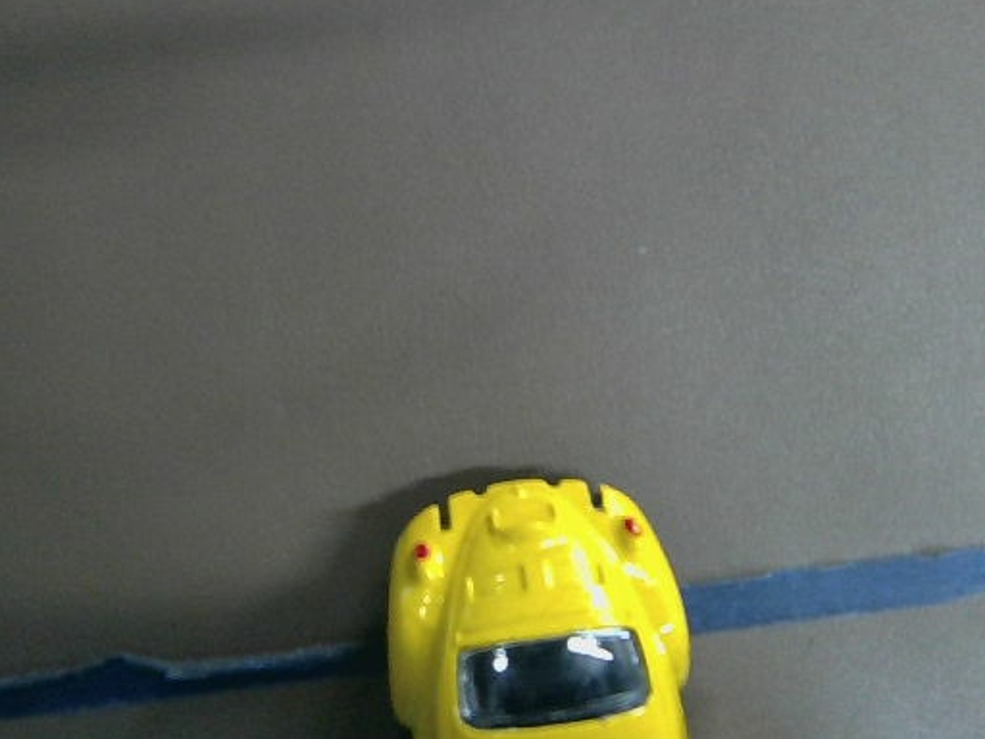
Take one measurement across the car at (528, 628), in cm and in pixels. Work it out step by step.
Actual size ≈ 4.5 cm
Edge pixels: (389, 628), (687, 628)
Size in the image = 687 - 389 = 298 px
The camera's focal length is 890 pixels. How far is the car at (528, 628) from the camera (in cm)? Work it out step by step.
Distance from the camera = focal length * actual size / size in the image = 890 * 4.5 / 298 = 13.4 cm
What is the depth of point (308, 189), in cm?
14.7
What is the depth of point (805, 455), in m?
0.156
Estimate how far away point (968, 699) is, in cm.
16.1
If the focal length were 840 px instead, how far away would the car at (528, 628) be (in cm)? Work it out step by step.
Distance from the camera = focal length * actual size / size in the image = 840 * 4.5 / 298 = 12.7 cm
